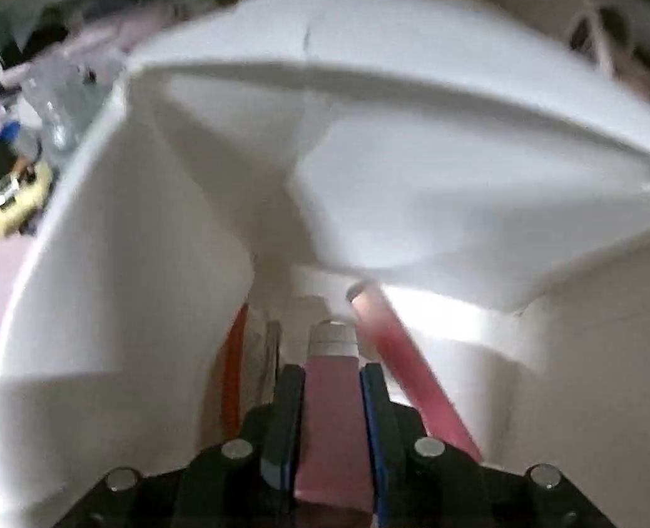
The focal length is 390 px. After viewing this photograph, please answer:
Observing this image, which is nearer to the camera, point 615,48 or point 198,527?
point 198,527

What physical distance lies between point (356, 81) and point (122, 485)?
0.314 ft

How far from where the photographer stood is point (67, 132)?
15.0 centimetres

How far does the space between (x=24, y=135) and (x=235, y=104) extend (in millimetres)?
235

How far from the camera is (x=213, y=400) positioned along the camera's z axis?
161 mm

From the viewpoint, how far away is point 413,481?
0.07 metres

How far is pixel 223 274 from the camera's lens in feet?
0.49

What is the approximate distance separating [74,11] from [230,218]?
30.5 cm

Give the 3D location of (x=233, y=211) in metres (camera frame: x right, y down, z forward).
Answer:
(-0.033, -0.019, 0.133)

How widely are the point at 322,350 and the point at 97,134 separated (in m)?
0.10

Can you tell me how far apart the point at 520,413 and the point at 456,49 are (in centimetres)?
16.2

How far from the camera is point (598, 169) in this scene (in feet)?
0.23

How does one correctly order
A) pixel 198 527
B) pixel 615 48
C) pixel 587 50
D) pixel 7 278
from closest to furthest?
1. pixel 198 527
2. pixel 587 50
3. pixel 615 48
4. pixel 7 278

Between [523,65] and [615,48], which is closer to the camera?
[523,65]

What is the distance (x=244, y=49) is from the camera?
6.8 cm

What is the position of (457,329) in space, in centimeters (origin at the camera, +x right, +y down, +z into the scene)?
(6.7, 3.3, 18.3)

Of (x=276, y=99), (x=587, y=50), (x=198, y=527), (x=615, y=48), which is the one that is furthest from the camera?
(x=615, y=48)

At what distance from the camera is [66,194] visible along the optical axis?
0.07m

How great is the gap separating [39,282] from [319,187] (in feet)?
0.27

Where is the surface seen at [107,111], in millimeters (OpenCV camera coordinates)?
(-49, -35, 71)

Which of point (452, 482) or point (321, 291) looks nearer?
point (452, 482)

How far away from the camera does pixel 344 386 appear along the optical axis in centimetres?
10.8

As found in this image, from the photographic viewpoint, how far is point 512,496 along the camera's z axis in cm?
6.3
